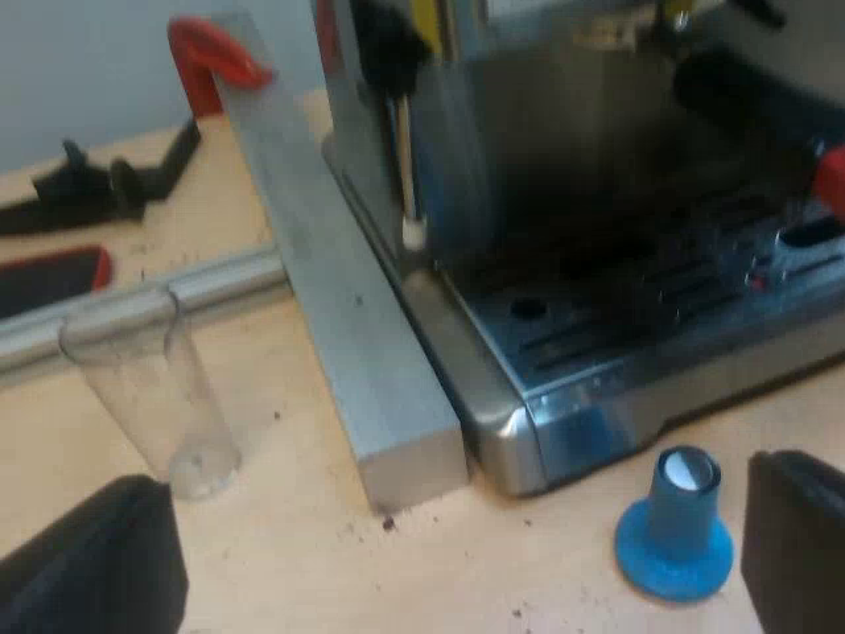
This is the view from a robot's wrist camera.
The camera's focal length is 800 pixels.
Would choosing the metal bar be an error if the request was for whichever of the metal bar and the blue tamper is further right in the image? Yes
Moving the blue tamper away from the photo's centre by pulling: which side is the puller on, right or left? Right
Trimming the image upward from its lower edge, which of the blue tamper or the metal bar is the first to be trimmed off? The blue tamper
